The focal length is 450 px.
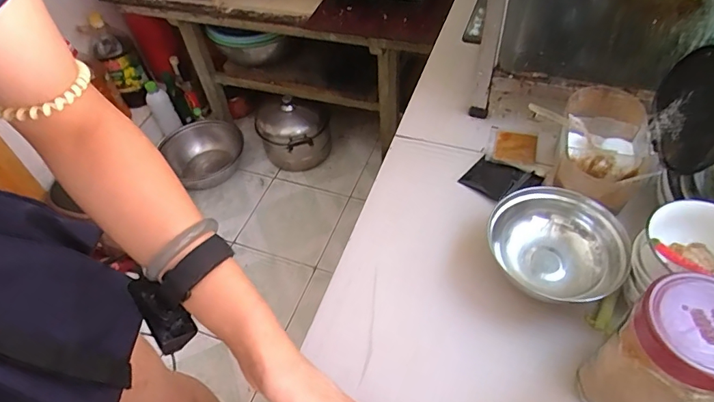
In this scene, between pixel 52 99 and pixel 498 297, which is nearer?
pixel 52 99

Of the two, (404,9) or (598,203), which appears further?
(404,9)

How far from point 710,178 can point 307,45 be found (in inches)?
42.76

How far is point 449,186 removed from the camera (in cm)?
61.8

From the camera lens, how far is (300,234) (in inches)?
57.85

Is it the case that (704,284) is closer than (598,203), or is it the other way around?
(704,284)

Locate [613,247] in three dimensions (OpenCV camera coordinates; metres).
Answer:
(0.266, 0.048, 0.465)

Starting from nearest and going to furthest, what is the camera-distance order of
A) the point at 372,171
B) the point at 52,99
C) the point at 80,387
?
the point at 52,99 → the point at 80,387 → the point at 372,171

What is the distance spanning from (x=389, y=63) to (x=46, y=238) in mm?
954

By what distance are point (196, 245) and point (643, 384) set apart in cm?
37.3

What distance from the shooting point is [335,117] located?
66.35 inches

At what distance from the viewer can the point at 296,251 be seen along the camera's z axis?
1419mm

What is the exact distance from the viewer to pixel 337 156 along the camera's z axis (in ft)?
5.322

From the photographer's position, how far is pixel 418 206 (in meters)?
0.612

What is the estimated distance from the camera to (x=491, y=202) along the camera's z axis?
1.949ft

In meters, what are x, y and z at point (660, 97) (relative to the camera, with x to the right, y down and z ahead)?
(0.373, -0.127, 0.551)

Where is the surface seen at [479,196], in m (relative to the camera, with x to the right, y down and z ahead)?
(0.164, -0.006, 0.602)

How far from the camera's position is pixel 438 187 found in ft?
2.035

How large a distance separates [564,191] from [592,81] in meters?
0.172

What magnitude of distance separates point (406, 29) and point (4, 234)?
96.2 cm

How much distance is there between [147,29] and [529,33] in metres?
1.456

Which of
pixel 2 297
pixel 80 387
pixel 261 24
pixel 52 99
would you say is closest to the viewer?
pixel 52 99

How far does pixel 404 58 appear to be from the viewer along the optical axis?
119.0 centimetres
